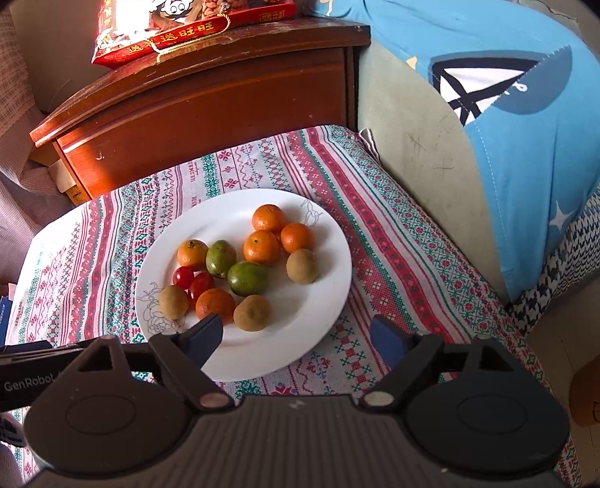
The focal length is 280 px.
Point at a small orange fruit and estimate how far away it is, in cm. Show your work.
Pixel: (296, 236)
Endpoints: (280, 240), (312, 234)
Size in pixels = √((312 - 280)² + (240 - 234)²) = 33 px
Physical size ≈ 2.8 cm
Distance from the camera = focal length × physical size / size in pixels = 280 × 2.8 / 33 = 23.8 cm
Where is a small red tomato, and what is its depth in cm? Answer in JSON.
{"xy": [184, 275], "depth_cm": 22.6}
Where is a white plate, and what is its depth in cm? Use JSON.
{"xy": [307, 311], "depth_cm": 21.2}
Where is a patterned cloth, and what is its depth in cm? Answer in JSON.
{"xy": [411, 277], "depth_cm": 21.6}
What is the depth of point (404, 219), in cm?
25.5
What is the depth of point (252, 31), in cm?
28.9
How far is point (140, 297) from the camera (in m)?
0.23
